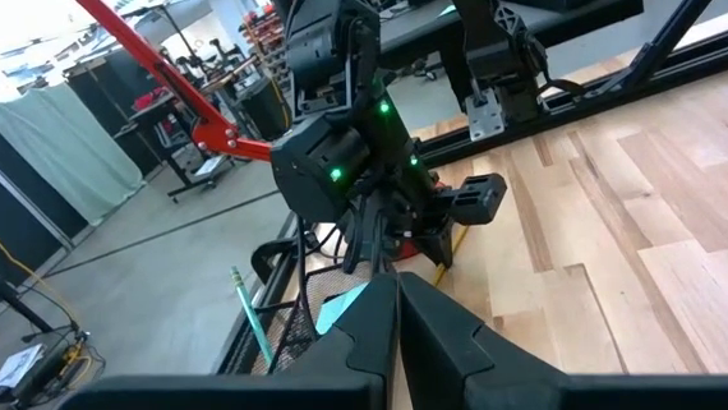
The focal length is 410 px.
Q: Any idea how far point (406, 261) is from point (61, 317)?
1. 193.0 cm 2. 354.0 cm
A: 2
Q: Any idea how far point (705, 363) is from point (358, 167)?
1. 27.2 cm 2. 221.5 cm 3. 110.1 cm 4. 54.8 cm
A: 1
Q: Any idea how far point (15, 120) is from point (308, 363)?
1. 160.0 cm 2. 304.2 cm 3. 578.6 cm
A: 3
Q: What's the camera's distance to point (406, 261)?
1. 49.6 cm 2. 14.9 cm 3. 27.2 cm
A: 1
